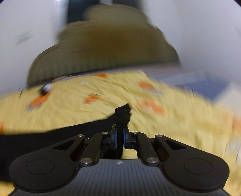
- deeper object, the spot at pixel (139, 89) vs the spot at pixel (130, 47): The spot at pixel (130, 47).
- proximity winner the green headboard at (105, 50) vs the spot at pixel (194, 136): The spot at pixel (194, 136).
- farther target (the spot at pixel (201, 82), the spot at pixel (76, 94)): The spot at pixel (201, 82).
